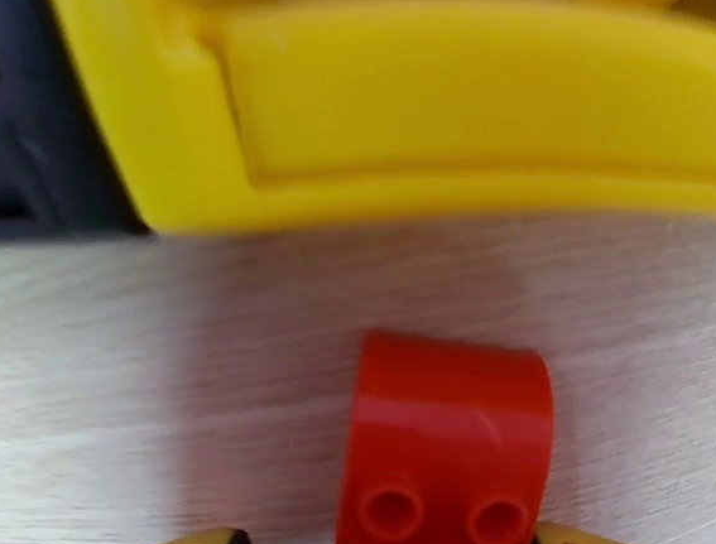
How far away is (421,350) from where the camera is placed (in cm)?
8.6

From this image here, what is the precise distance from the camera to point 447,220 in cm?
9.4

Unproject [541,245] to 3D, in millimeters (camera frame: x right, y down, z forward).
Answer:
(33, -5, 93)

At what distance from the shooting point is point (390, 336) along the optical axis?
9.1 cm

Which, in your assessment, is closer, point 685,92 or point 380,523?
point 685,92

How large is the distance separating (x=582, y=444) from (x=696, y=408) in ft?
0.090

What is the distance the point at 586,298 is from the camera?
9.2 centimetres

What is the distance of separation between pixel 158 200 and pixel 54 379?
6.9cm

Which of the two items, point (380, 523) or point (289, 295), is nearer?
point (380, 523)

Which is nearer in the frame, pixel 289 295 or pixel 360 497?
pixel 360 497

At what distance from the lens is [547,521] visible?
83mm

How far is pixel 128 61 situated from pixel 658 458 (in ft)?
0.366

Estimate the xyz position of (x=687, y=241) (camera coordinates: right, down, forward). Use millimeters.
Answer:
(66, -7, 91)

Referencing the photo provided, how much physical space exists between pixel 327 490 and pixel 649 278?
0.074 metres

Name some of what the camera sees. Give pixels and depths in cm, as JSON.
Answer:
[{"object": "red lego", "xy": [441, 486], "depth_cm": 7.3}, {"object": "yellow bin", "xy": [512, 107], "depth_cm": 4.9}]

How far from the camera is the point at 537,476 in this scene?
0.237 feet

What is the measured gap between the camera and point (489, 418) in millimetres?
74

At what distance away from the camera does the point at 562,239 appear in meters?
0.092
